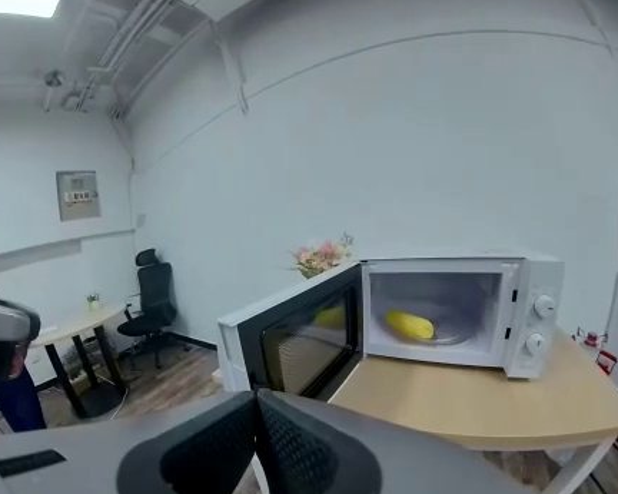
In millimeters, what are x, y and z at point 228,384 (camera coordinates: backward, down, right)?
(-220, 170, -95)

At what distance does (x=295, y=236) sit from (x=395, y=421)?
3.945 feet

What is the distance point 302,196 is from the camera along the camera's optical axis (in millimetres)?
1379

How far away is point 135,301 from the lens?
1.973m

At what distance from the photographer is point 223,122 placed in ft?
5.074

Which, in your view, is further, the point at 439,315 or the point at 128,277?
the point at 128,277

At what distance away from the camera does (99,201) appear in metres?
1.732

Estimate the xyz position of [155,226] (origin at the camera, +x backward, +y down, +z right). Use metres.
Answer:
(-1.998, -0.277, -1.653)

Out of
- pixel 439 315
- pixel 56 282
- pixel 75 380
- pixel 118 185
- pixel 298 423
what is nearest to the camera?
pixel 298 423

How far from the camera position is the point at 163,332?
208.3 cm

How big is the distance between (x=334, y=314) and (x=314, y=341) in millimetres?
74

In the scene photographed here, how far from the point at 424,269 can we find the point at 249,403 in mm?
438

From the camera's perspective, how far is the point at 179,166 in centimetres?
177.4

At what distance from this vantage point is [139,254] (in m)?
1.962

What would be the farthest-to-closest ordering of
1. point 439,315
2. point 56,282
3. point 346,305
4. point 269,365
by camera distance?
point 56,282
point 439,315
point 346,305
point 269,365

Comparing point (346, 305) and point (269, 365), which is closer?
point (269, 365)

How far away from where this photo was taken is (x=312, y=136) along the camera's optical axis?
131.6 centimetres

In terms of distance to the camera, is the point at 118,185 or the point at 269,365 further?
the point at 118,185

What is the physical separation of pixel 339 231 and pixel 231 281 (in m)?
0.973

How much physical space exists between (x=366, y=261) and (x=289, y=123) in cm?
123.2

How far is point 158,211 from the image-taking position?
195.5 cm

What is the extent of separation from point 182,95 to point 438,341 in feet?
8.379

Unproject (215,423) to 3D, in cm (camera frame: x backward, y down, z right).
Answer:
(-6.1, 6.8, -3.3)
